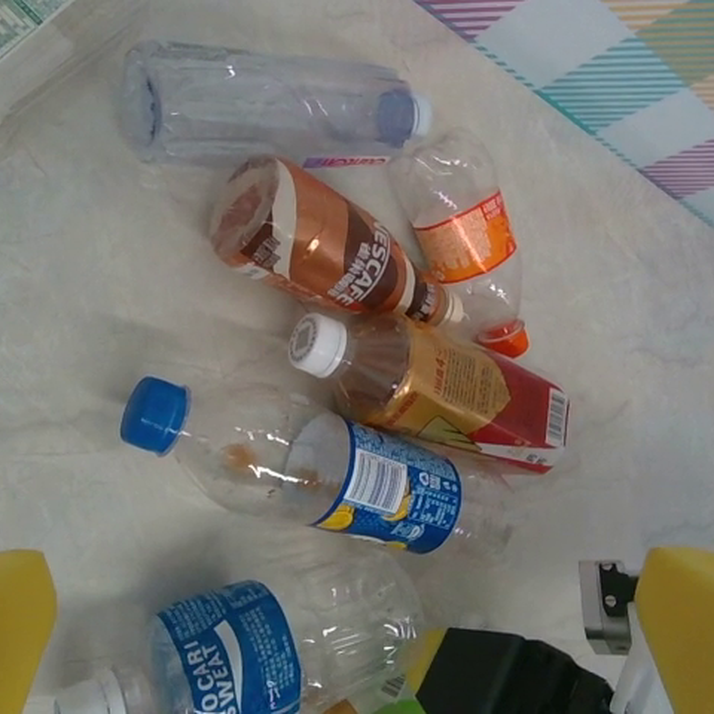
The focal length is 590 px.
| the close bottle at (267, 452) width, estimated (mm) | 56 |
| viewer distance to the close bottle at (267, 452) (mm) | 277 |
